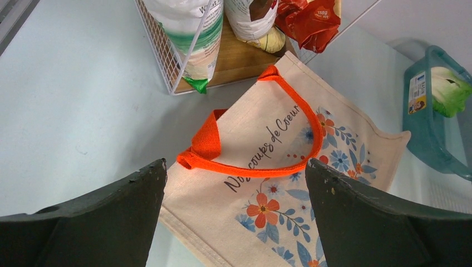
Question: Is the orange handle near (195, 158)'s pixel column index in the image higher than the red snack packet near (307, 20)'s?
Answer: No

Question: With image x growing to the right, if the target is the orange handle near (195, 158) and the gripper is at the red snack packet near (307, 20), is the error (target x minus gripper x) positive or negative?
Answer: Negative

